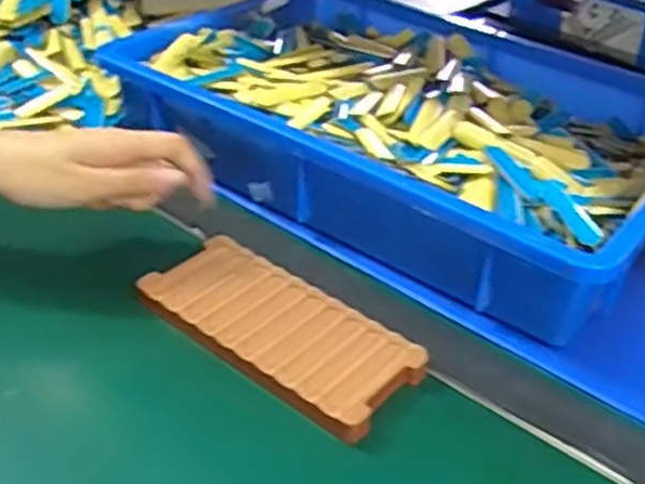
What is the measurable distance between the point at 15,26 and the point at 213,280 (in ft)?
1.417

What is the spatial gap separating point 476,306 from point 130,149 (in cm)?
23.8

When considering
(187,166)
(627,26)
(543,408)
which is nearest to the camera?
(543,408)

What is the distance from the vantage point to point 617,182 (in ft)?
1.808

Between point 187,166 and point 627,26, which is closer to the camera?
point 187,166

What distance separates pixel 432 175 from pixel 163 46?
292 millimetres

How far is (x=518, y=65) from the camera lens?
0.698 meters

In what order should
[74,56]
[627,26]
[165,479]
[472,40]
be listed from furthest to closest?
[627,26], [74,56], [472,40], [165,479]

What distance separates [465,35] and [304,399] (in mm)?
413

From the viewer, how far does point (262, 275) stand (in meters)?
0.510

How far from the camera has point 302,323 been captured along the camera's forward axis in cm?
47.6

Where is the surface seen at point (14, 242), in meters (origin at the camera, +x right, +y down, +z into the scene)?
(-0.227, 0.000, 0.596)

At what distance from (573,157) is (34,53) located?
50.2 centimetres

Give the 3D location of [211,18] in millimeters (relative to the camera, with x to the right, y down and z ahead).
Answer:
(-101, -204, 727)

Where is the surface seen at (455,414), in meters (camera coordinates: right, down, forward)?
(0.073, 0.095, 0.432)

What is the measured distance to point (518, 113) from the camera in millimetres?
602

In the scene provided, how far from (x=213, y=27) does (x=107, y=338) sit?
33.2 cm

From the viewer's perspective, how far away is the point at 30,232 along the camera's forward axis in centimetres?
59.8

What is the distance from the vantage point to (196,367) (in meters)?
0.458

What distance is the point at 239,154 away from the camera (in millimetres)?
600

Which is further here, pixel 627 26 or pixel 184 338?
pixel 627 26

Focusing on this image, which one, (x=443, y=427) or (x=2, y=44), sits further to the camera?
(x=2, y=44)

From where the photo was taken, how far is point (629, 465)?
412mm
